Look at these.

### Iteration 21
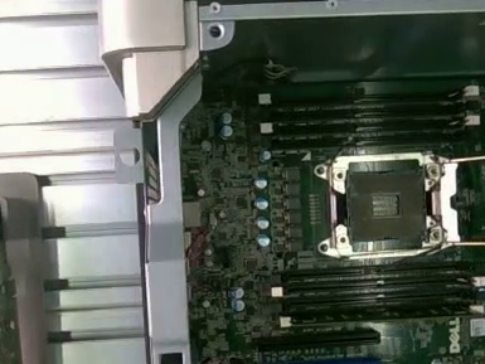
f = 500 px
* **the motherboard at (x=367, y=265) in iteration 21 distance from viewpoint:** 0.37 m

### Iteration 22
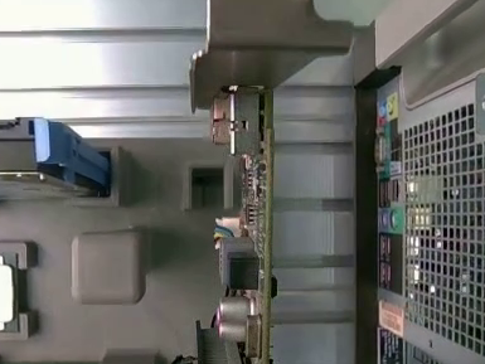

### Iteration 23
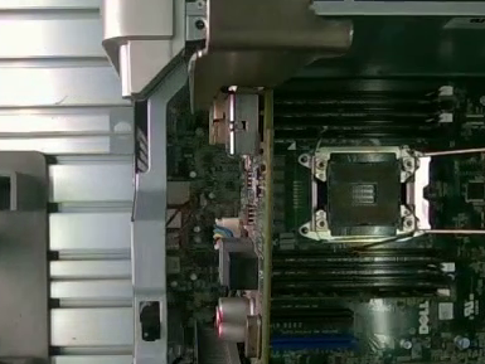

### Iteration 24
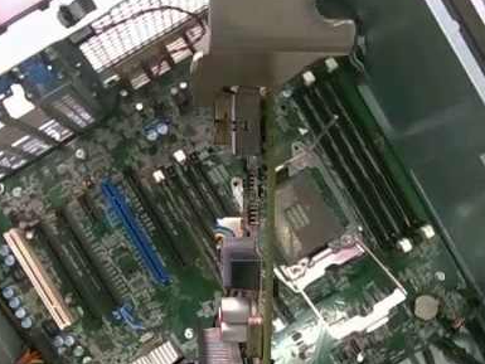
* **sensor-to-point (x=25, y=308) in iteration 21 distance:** 0.35 m
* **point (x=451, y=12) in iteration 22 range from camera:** 0.22 m
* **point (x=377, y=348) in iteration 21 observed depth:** 0.36 m
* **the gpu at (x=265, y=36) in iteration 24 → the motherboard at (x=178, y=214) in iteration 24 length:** 0.29 m
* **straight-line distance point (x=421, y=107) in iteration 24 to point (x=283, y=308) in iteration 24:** 0.17 m
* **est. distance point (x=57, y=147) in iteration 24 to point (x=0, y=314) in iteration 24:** 0.14 m
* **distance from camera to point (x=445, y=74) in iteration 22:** 0.26 m
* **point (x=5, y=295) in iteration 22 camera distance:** 0.31 m
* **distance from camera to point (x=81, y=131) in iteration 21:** 0.37 m
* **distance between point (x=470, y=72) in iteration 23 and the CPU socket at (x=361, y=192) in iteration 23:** 0.12 m
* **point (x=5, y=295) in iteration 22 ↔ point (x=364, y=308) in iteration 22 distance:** 0.24 m
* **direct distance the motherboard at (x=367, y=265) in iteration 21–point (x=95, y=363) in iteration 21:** 0.22 m
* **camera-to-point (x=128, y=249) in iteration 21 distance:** 0.37 m
